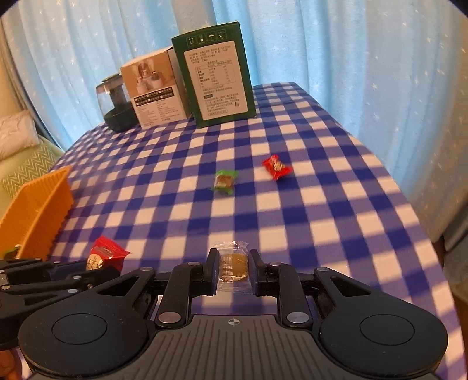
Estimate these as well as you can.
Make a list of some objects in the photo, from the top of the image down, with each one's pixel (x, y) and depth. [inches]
1. green cardboard box: [212, 60], 13.4 in
2. brown cardboard box: [153, 81], 17.0 in
3. red wrapped candy: [277, 169], 11.0 in
4. green wrapped candy: [224, 181], 11.4 in
5. red wrapped candy: [104, 252], 7.0 in

